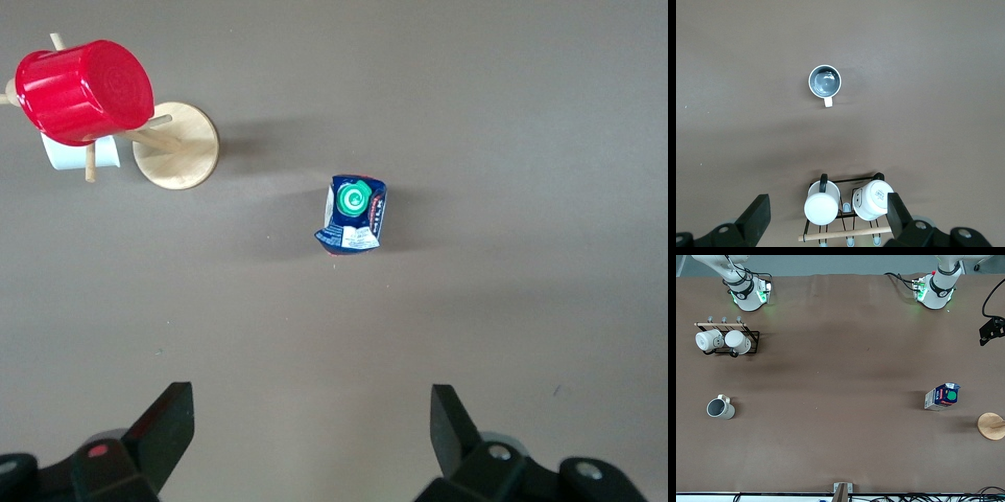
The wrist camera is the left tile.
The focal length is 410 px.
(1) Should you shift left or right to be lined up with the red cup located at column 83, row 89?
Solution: Left
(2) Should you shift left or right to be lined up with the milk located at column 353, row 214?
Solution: Right
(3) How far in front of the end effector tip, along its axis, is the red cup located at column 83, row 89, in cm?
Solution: Roughly 13.5 cm
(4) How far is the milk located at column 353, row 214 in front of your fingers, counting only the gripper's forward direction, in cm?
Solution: Roughly 24.9 cm
